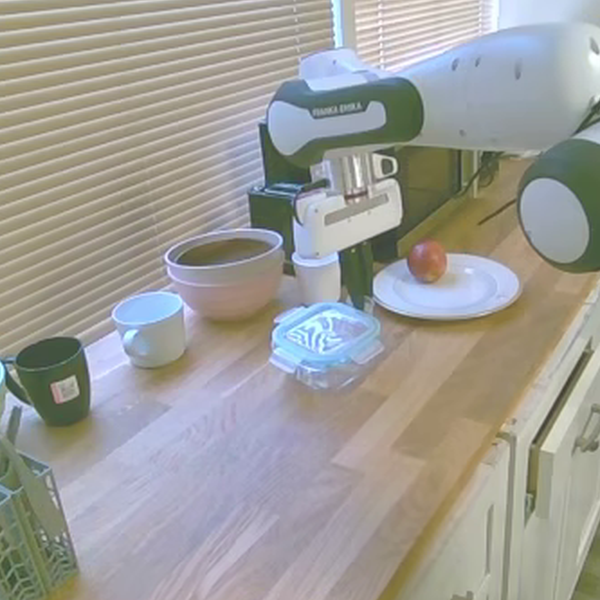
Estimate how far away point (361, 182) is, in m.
0.942
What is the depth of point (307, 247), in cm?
92.4
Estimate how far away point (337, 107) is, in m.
0.734
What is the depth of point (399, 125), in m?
0.680
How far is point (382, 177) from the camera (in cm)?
98.6
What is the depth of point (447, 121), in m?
0.663
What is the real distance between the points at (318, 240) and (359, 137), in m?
0.225
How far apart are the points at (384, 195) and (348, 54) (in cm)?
21.0
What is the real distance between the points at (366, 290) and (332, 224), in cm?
12.7
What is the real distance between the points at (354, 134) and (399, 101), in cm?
7.4
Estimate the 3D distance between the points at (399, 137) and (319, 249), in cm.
27.1
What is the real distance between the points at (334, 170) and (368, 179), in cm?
4.9
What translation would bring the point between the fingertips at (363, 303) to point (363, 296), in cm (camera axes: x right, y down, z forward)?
0.0, -1.0, -1.9
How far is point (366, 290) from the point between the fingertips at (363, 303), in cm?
2.2
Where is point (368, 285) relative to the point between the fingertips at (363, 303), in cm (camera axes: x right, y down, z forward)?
0.8, -2.6, -1.2
